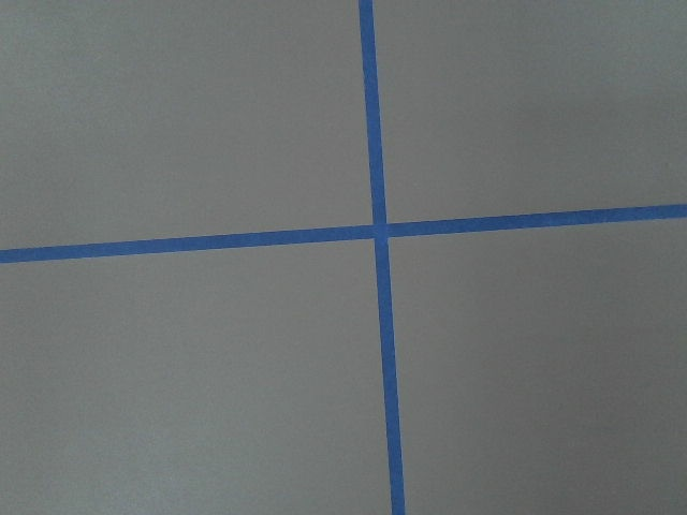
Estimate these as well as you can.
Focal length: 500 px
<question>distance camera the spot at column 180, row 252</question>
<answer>Roughly 36.7 cm.</answer>
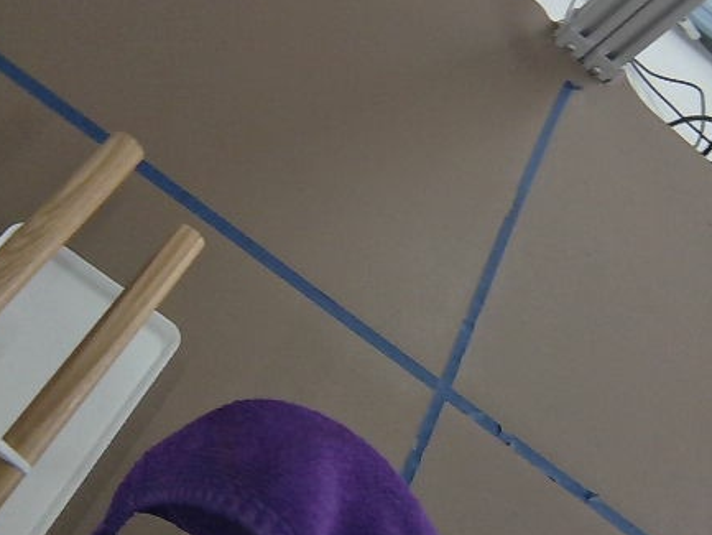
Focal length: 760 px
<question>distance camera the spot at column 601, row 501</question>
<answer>Roughly 52.9 cm.</answer>
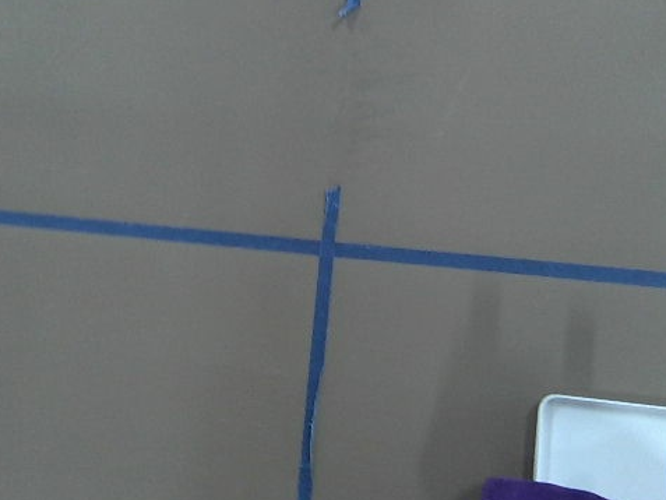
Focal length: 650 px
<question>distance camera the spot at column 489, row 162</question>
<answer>Roughly 42.7 cm.</answer>
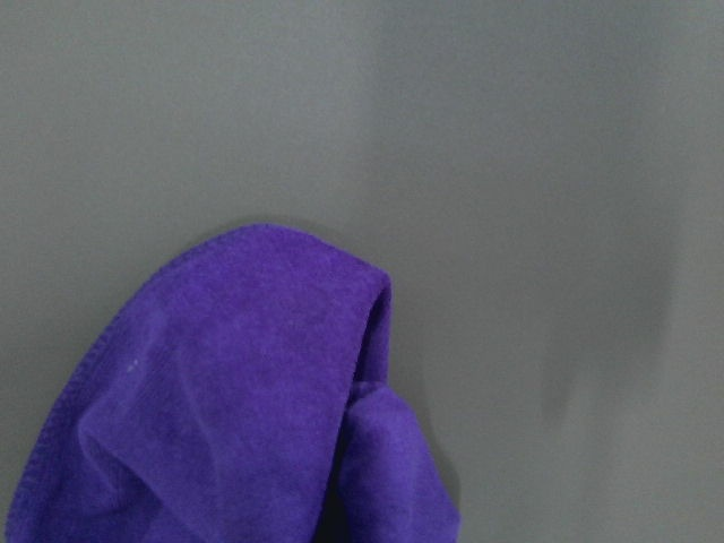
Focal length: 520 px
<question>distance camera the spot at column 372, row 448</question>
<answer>Roughly 14.9 cm.</answer>
